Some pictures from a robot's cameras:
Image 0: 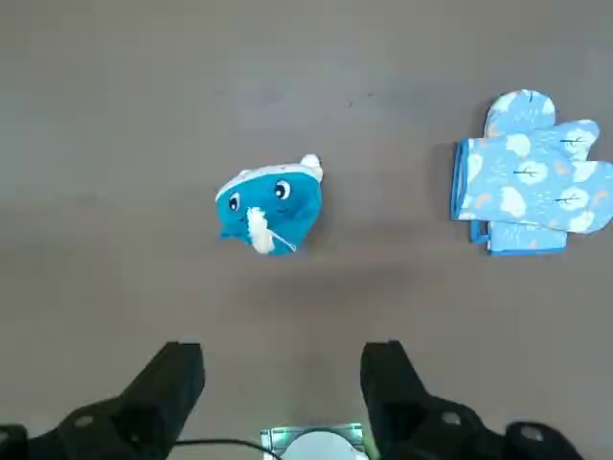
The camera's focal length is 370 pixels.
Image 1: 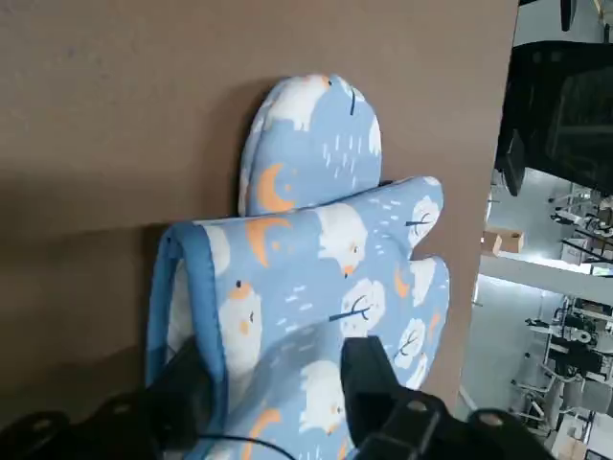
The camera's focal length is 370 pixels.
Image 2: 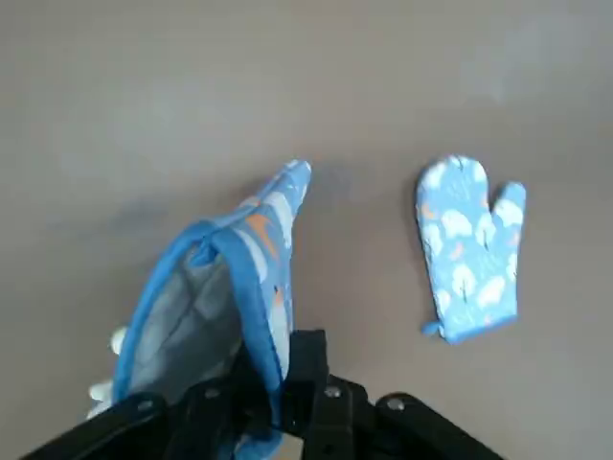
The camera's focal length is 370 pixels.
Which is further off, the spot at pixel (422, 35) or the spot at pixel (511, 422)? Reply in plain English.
When the spot at pixel (422, 35) and the spot at pixel (511, 422) are compared by camera distance, the farther is the spot at pixel (511, 422).
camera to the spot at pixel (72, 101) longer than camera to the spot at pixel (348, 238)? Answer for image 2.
no
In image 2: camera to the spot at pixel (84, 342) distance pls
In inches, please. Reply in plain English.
By my estimate, the spot at pixel (84, 342) is 16.6 in from the camera.
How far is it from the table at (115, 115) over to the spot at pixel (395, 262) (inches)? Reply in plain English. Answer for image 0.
The real-world distance between the table at (115, 115) and the spot at pixel (395, 262) is approximately 20.7 in.
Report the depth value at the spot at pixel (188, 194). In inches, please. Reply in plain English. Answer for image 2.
The spot at pixel (188, 194) lies at roughly 16.5 in from the camera.
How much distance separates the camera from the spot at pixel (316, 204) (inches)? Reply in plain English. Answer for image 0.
By my estimate, the spot at pixel (316, 204) is 18.8 in from the camera.
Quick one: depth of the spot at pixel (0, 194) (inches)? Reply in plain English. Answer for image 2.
In camera coordinates, the spot at pixel (0, 194) has a depth of 14.6 in.
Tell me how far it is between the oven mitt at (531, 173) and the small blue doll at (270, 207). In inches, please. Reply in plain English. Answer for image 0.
From the oven mitt at (531, 173) to the small blue doll at (270, 207) it is 16.4 in.
